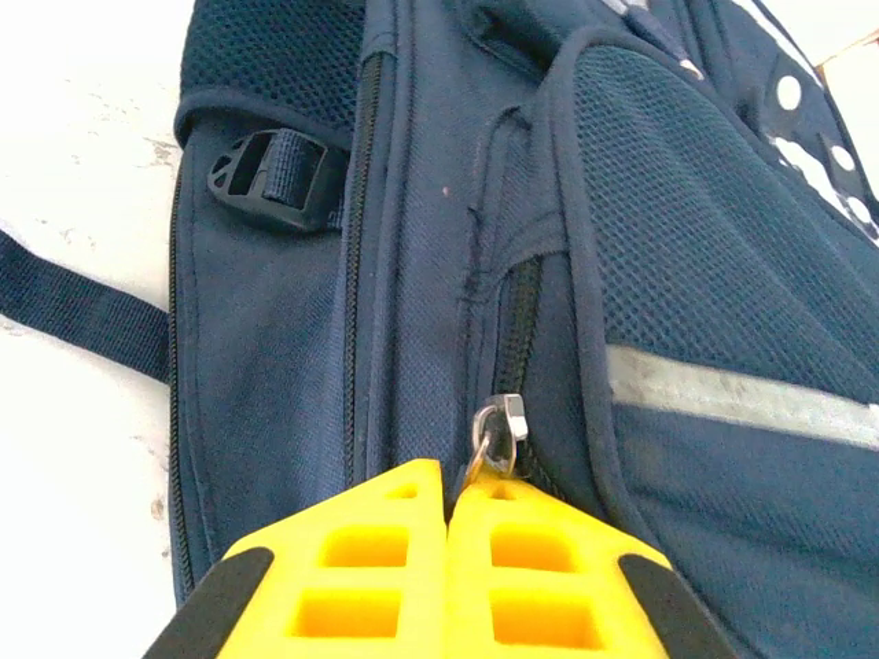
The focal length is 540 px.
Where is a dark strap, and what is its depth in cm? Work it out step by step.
Pixel: (81, 316)
Opposite edges: (65, 341), (94, 282)
Apparent size = √((94 - 65)² + (341 - 282)²) = 66 px
Actual size ≈ 2.3 cm
Distance from the camera = focal length × actual size / apparent size = 540 × 2.3 / 66 = 18.8 cm
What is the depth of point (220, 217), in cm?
17.1
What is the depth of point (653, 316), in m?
0.09
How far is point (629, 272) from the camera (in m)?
0.09
